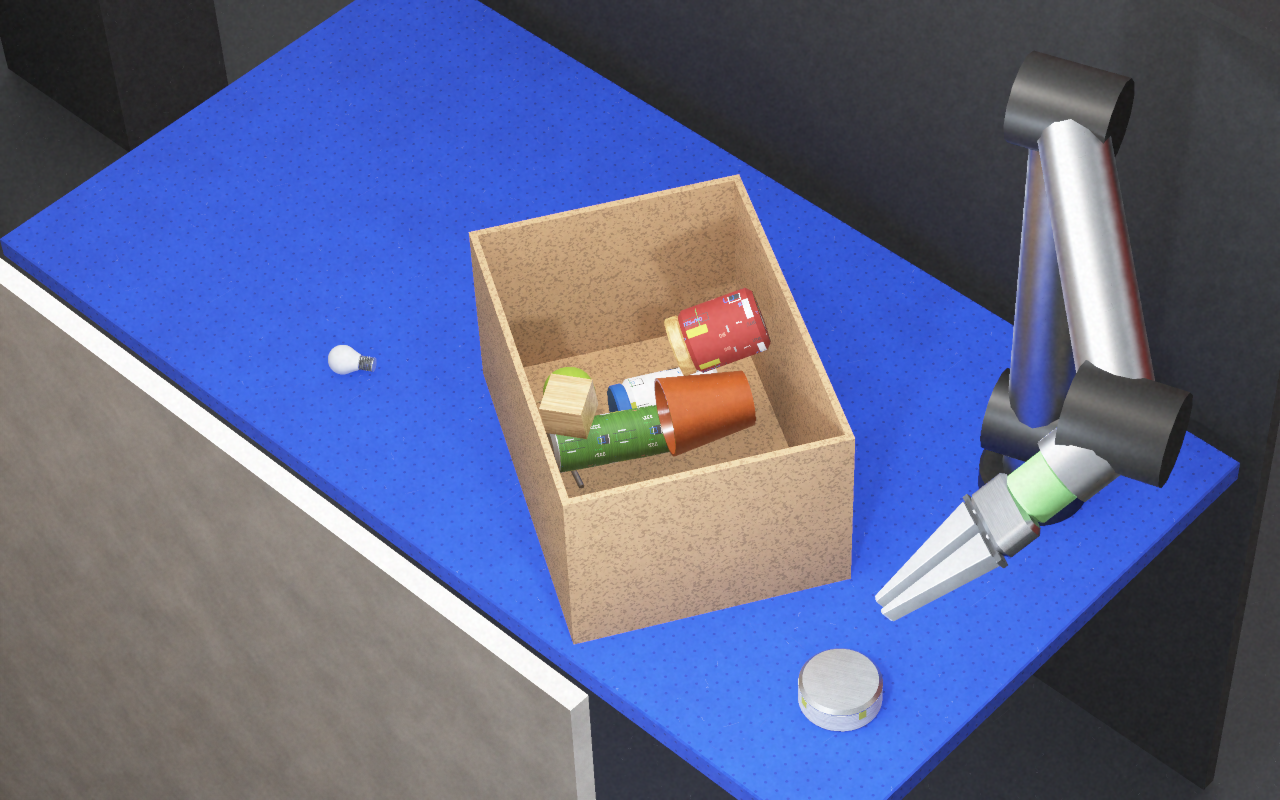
At what distance from the camera does the cube at <568, 406> appear (m)? Reply in plain English.
=> The distance from the camera to the cube at <568, 406> is 3.15 m.
What distance separates the can at <840, 689> from the camera (m)? Reply in plain English.
=> From the lens, the can at <840, 689> is about 3.05 m away.
Determine the distance from the can at <840, 689> to the cube at <568, 406>. [m] Reply in plain English.
=> Straight-line distance, the can at <840, 689> to the cube at <568, 406>: 0.41 m.
